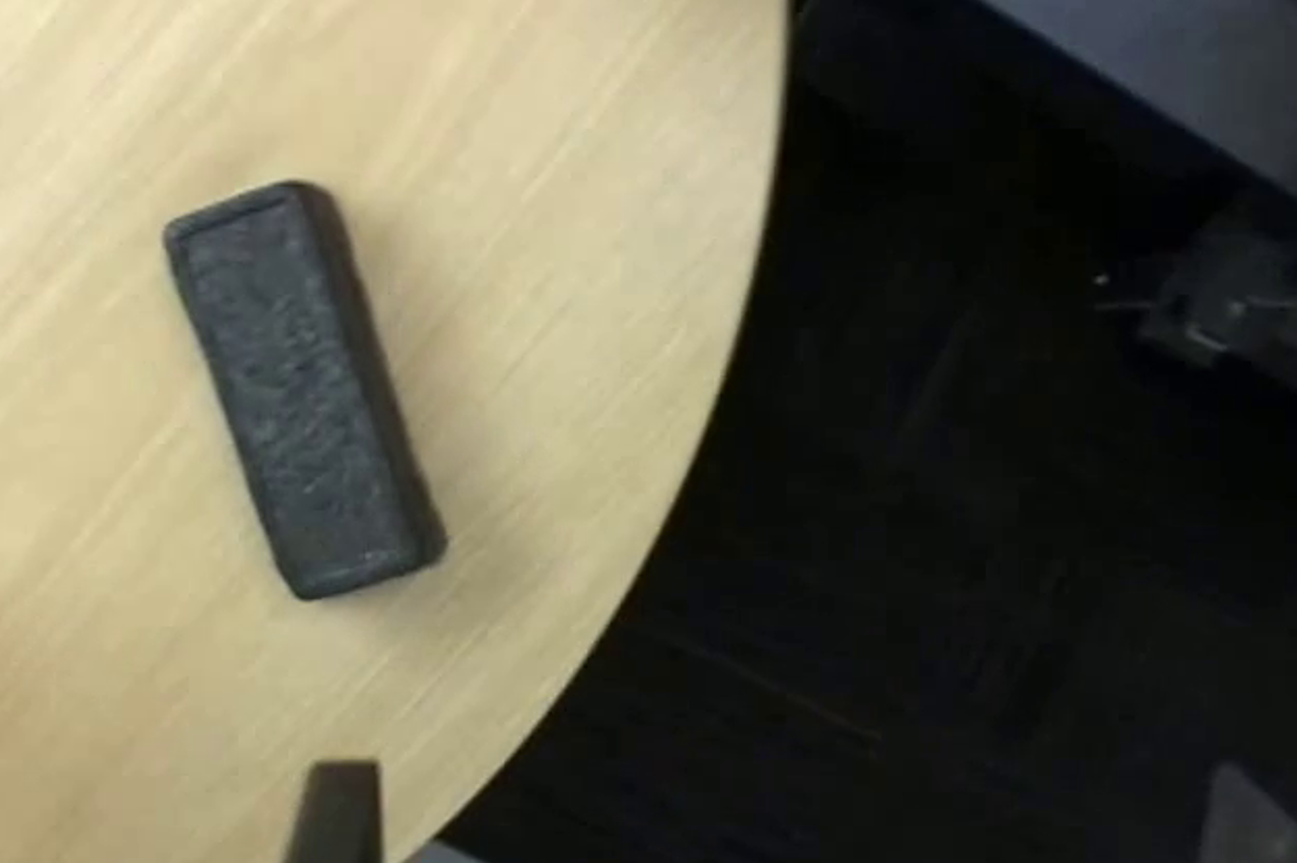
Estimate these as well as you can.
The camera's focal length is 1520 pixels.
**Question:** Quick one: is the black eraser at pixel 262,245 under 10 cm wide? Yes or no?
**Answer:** Yes

